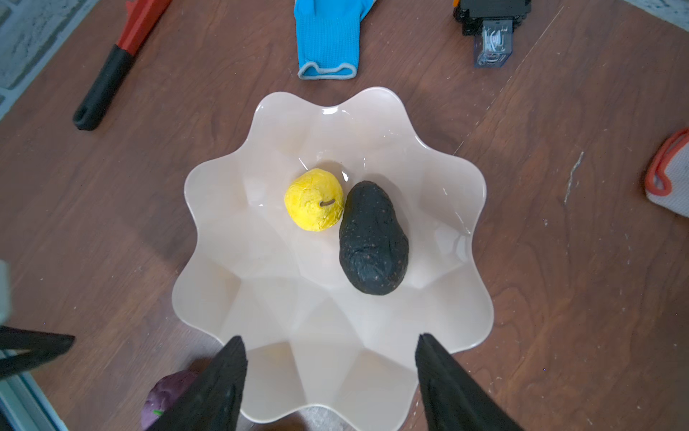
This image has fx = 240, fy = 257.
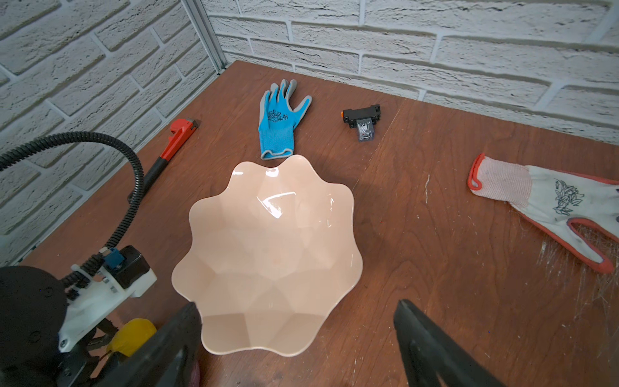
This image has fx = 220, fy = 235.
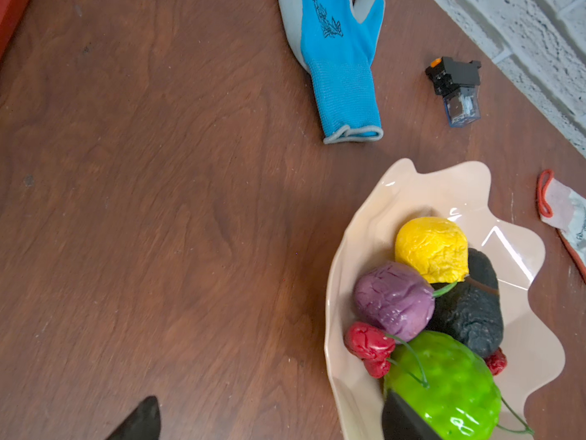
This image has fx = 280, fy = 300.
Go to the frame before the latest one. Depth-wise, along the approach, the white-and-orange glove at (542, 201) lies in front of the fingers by 19.1 centimeters.
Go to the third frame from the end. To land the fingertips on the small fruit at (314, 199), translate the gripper 1.2 centimeters to the left, 0.3 centimeters up and 12.4 centimeters forward.
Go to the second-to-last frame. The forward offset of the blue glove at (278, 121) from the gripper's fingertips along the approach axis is 43.2 centimeters.
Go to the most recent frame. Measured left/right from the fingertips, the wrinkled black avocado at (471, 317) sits 16.7 centimeters to the right.
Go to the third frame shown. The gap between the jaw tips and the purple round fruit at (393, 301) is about 14.2 centimeters.
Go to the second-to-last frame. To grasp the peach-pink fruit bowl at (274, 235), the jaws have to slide left.
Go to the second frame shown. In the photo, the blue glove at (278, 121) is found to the left of the gripper.
